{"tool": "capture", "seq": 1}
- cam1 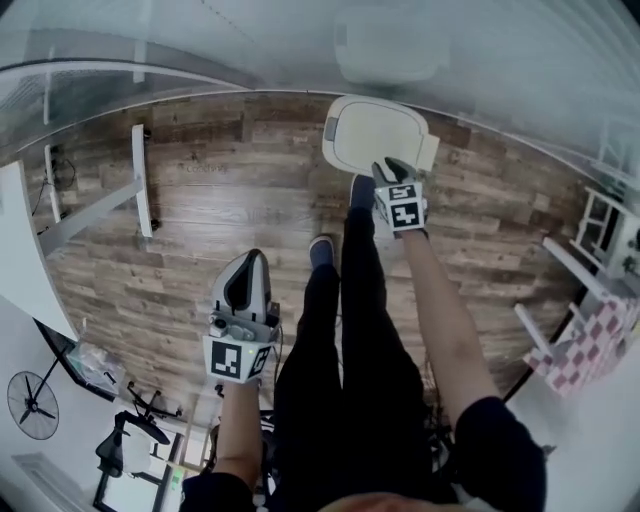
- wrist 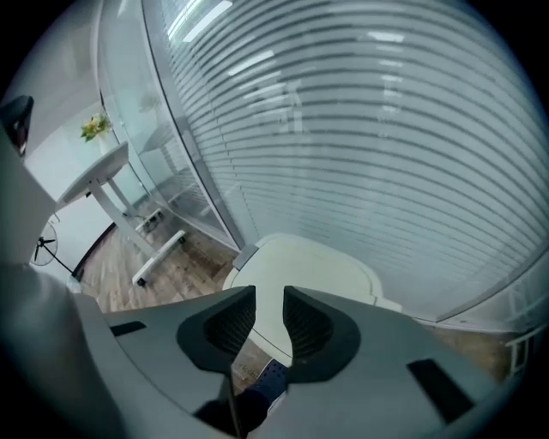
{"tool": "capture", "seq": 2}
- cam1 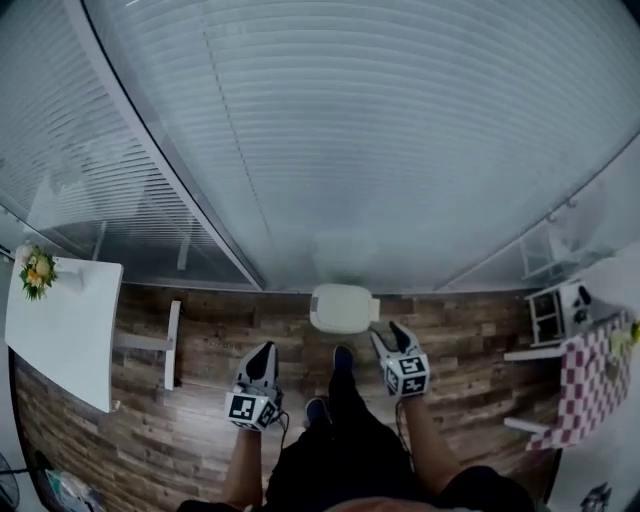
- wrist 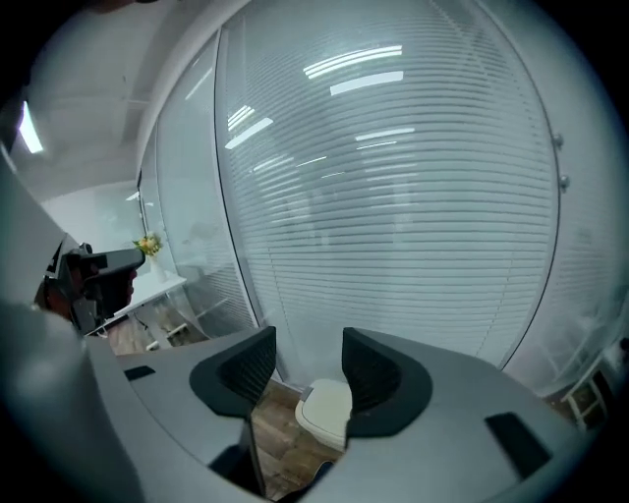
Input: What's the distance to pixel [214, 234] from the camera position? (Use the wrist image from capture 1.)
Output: About 83 centimeters.
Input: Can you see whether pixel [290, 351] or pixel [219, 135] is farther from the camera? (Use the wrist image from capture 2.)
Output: Pixel [290, 351].
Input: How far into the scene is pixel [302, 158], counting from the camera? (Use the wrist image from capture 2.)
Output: The depth is 33 centimeters.
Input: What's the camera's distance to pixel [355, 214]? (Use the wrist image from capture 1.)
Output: Close to 23 centimeters.
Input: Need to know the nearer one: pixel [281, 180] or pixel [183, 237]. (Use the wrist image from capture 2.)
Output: pixel [281, 180]
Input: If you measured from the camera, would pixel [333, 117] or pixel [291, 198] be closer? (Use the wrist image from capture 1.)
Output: The closer one is pixel [333, 117].
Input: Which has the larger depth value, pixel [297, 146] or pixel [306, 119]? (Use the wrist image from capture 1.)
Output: Pixel [297, 146], by depth.
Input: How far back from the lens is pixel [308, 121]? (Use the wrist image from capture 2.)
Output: It's roughly 29 centimeters from the lens.
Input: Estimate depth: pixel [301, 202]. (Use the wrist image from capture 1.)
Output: 29 centimeters or so.
